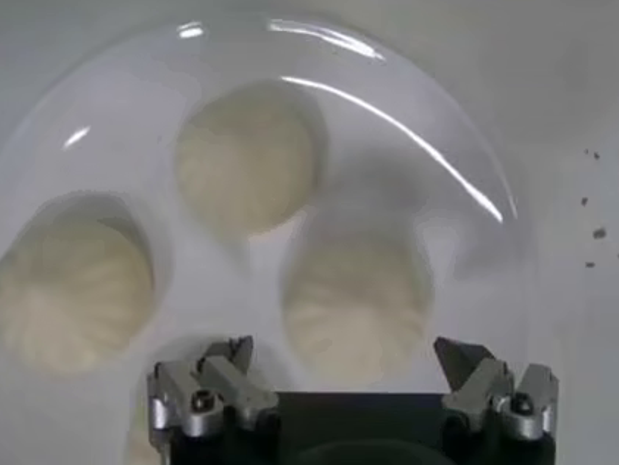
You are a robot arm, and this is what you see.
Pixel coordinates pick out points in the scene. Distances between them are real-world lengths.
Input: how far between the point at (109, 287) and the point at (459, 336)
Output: 19.7 centimeters
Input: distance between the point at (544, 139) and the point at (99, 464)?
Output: 33.1 centimeters
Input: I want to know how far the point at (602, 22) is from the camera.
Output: 31.6 centimeters
